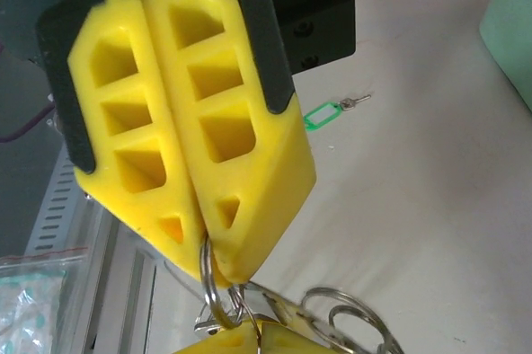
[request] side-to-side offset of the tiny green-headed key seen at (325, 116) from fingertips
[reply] Roughly 7.1 centimeters right.
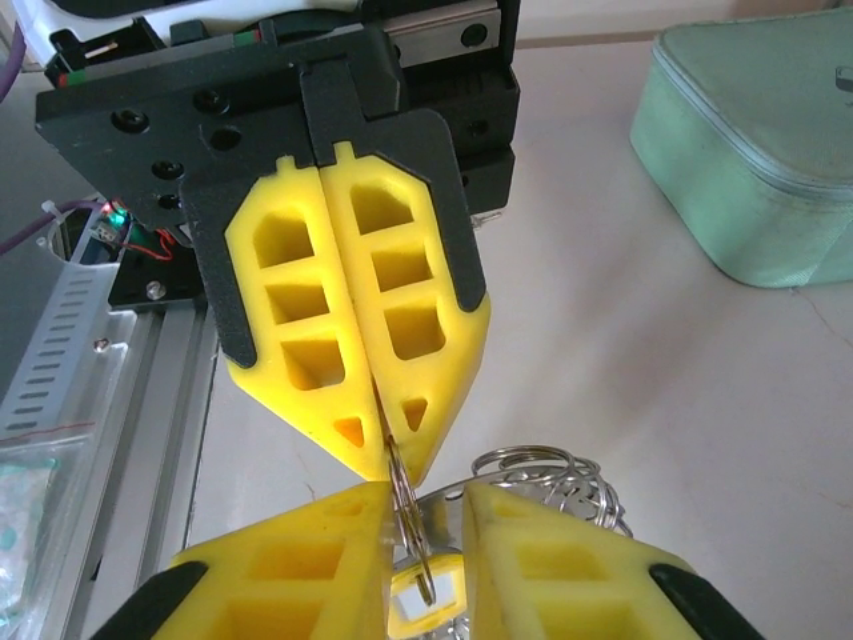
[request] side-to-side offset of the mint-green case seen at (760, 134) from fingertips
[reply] Roughly 21.5 centimeters right.
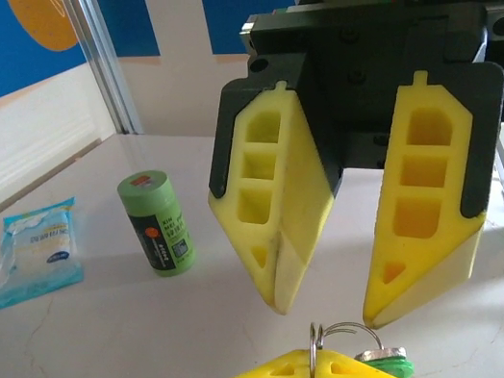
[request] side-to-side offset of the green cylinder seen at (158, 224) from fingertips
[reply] Roughly 15.2 centimeters left.
